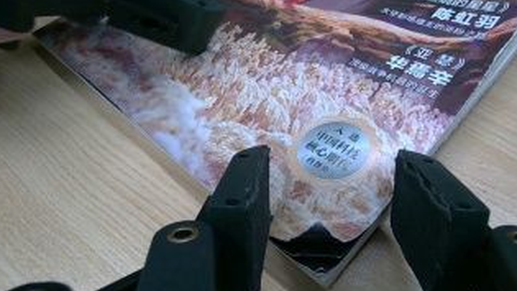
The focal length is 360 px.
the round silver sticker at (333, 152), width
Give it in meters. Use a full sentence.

The breadth of the round silver sticker at (333, 152) is about 0.02 m.

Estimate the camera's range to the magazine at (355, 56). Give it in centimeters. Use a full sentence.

The magazine at (355, 56) has a depth from the camera of 15 cm.

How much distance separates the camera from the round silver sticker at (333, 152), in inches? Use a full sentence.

Along the camera's viewing axis, the round silver sticker at (333, 152) is 4 in out.

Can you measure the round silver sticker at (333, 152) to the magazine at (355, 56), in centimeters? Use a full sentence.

The magazine at (355, 56) lies at a distance from the round silver sticker at (333, 152) of about 6 cm.

